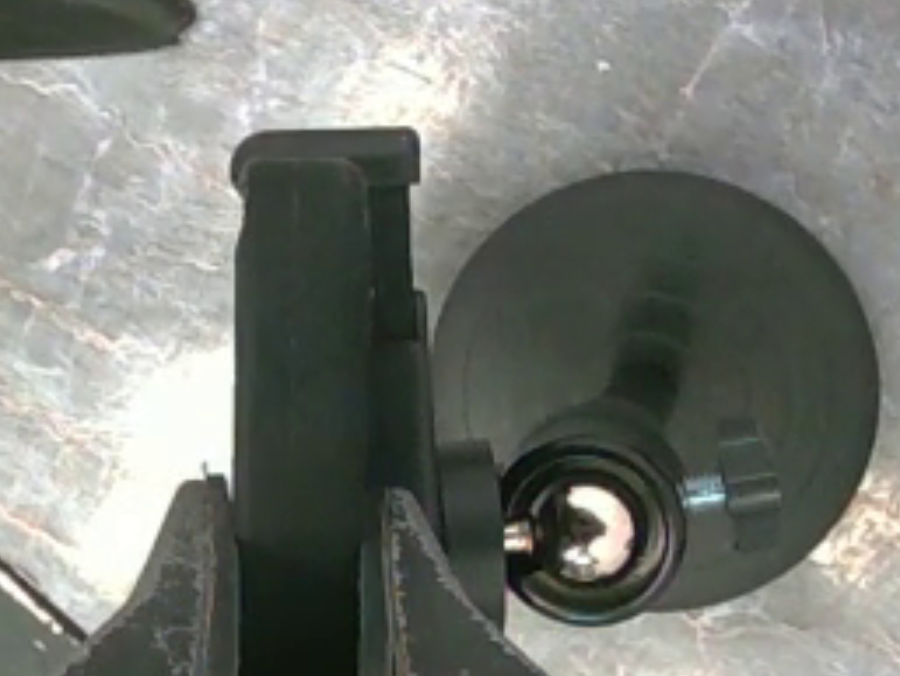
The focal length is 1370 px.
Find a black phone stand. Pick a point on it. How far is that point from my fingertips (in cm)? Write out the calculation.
Where the fingertips would meet: at (312, 521), depth ≈ 14.9 cm
Black phone stand: at (723, 327), depth ≈ 33.4 cm
Ahead = object depth - fingertip depth = 33.4 - 14.9 = 18.5 cm
Right of the fingertips ≈ 9.8 cm
Down from the fingertips ≈ -2.1 cm
Total distance = √(ahead² + right² + down²) = √(18.5² + 9.8² + (-2.1)²) = 21.0 cm
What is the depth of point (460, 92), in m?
0.37
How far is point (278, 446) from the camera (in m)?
0.12
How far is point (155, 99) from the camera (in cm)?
39.3
